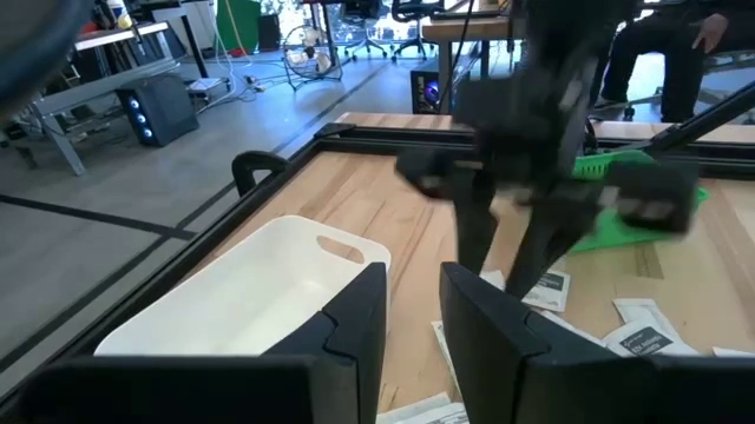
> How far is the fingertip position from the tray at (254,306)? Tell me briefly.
310mm away.
